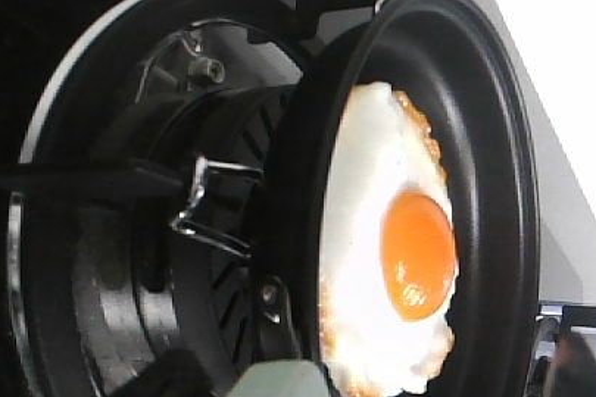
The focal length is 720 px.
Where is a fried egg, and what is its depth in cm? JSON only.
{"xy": [387, 269], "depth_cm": 22.0}
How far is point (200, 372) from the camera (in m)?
0.104
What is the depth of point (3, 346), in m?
0.185
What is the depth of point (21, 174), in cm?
15.4
